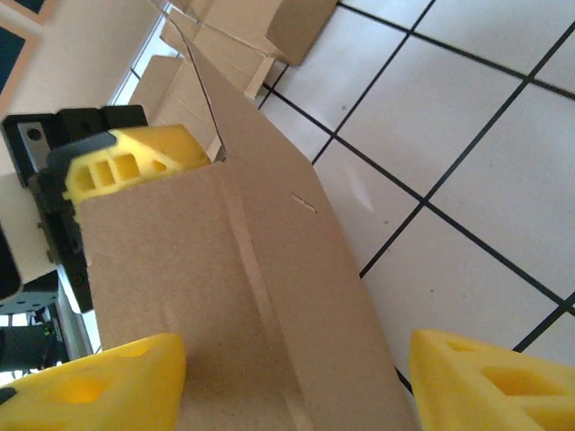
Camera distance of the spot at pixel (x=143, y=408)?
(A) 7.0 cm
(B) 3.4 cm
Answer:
(A)
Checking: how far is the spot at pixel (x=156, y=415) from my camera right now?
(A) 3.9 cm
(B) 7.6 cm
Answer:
(B)
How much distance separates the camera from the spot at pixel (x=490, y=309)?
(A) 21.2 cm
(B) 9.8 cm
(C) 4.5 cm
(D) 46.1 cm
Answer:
(A)
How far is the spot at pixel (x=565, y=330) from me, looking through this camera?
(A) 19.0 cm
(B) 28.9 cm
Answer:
(A)
